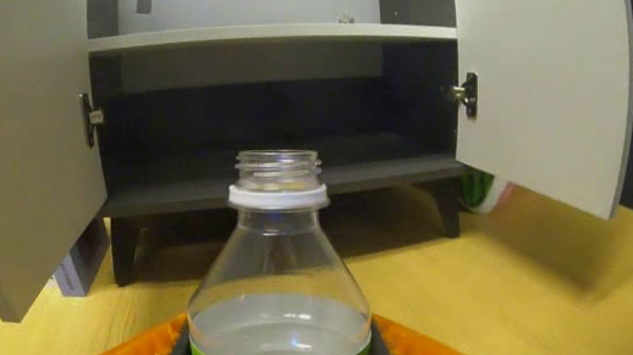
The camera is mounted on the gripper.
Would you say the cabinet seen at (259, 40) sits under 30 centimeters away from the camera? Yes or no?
No.
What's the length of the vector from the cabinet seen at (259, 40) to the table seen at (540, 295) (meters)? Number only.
0.476
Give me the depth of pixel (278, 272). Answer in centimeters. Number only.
11.6
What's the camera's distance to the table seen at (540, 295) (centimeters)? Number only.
39.6
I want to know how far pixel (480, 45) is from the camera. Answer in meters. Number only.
0.418
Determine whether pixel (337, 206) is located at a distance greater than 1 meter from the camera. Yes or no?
No.
